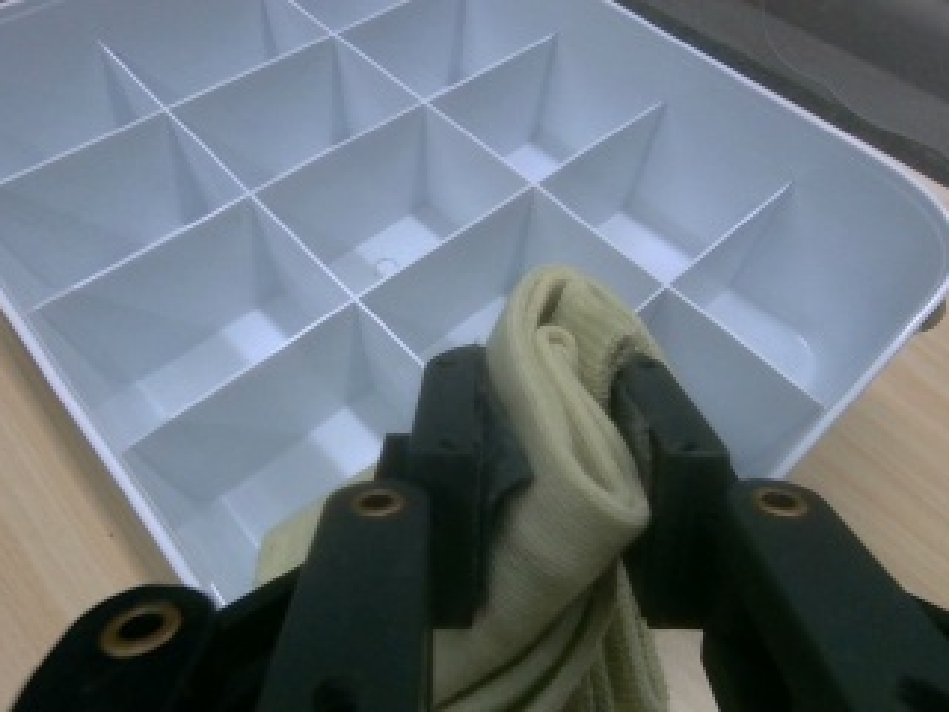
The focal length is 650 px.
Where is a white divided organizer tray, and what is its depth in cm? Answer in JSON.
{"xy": [283, 203], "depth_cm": 23.8}
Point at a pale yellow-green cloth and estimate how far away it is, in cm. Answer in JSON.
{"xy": [553, 651], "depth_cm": 8.3}
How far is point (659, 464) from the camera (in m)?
0.07
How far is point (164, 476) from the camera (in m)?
0.19
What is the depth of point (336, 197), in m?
0.25
